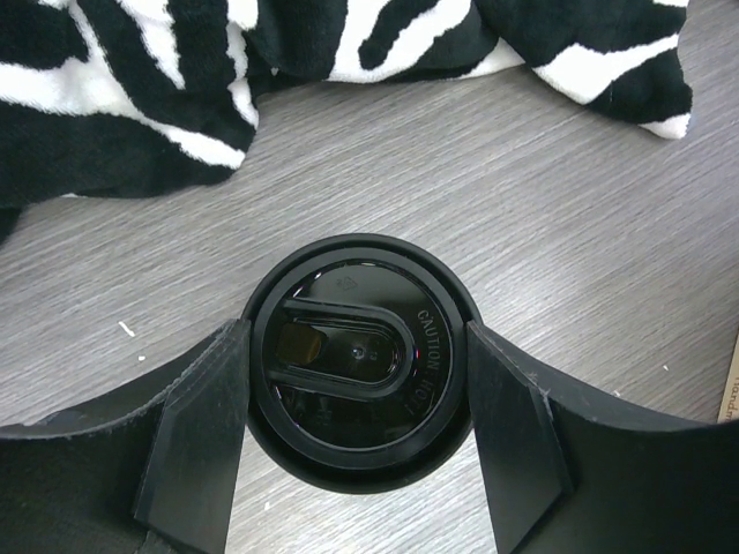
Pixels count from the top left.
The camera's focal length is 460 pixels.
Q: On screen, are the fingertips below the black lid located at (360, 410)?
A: No.
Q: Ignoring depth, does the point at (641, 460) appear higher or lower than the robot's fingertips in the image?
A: Lower.
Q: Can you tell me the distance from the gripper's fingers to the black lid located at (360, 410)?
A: Roughly 2.4 cm.
